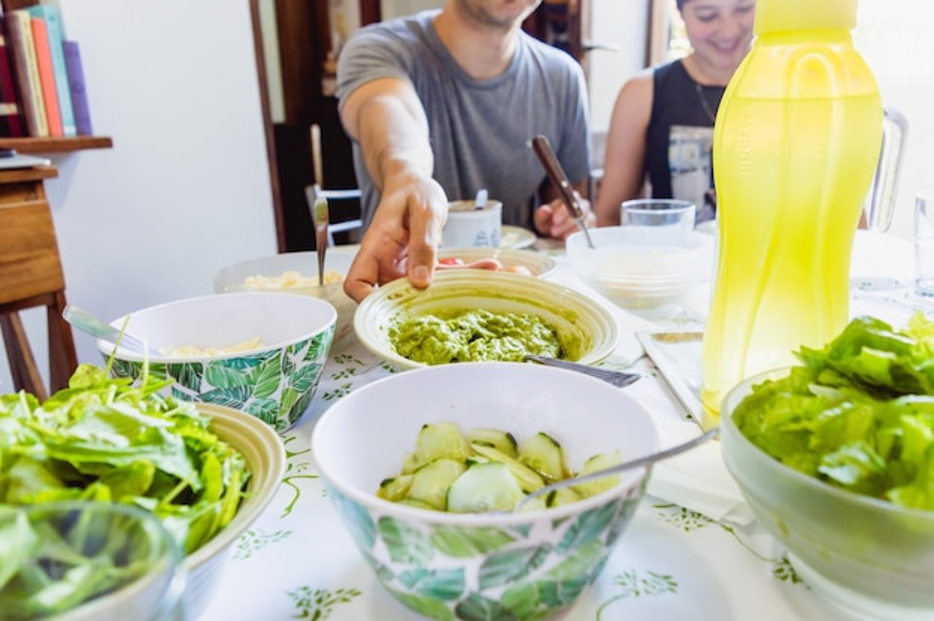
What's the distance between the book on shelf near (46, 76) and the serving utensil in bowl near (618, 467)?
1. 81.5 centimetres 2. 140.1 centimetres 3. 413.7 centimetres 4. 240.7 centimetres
2. 140.1 centimetres

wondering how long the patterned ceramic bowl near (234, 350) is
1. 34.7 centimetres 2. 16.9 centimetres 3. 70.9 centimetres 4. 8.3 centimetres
2. 16.9 centimetres

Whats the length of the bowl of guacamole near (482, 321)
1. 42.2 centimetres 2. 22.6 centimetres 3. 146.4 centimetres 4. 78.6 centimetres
2. 22.6 centimetres

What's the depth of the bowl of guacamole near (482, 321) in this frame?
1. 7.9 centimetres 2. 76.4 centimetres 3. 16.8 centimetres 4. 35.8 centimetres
2. 76.4 centimetres

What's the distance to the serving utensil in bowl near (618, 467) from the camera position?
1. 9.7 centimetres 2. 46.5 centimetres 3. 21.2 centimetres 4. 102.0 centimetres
2. 46.5 centimetres

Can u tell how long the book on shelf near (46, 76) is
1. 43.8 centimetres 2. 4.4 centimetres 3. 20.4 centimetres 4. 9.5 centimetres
3. 20.4 centimetres

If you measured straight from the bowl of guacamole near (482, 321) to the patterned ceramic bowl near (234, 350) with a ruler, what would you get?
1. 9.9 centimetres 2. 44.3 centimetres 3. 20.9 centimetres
3. 20.9 centimetres

